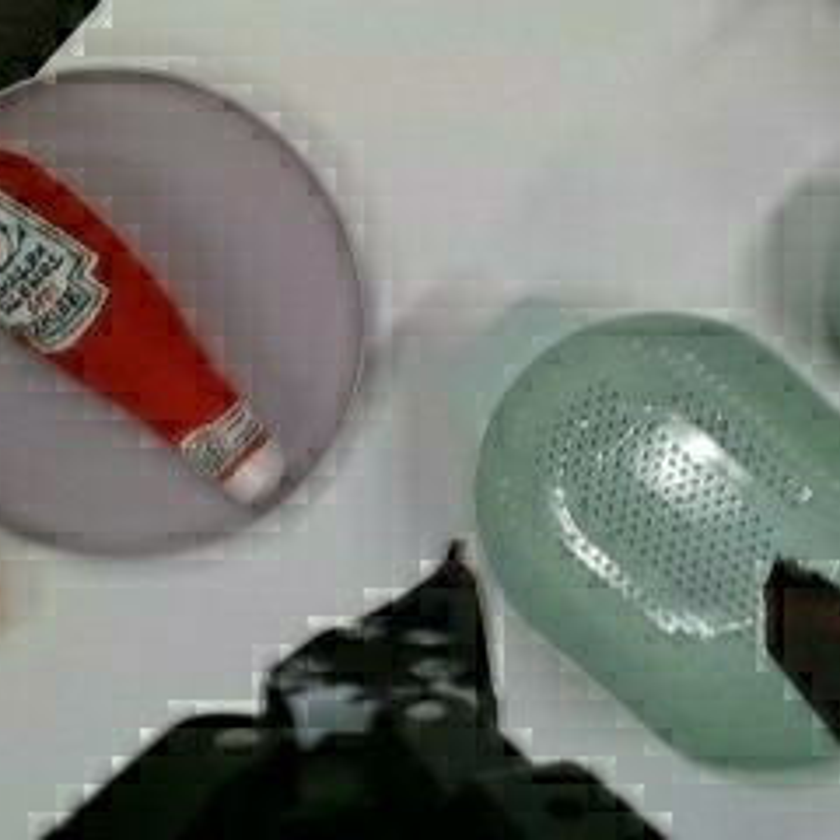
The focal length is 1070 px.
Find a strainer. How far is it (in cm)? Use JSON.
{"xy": [715, 526], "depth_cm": 53.5}
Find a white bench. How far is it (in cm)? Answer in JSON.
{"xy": [572, 173], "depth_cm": 58.1}
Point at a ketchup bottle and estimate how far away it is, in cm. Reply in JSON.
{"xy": [92, 323], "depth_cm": 50.7}
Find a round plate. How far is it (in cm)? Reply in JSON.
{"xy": [260, 225], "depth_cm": 56.3}
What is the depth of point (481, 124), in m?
0.582
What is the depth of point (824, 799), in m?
0.580
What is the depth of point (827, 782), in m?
0.577
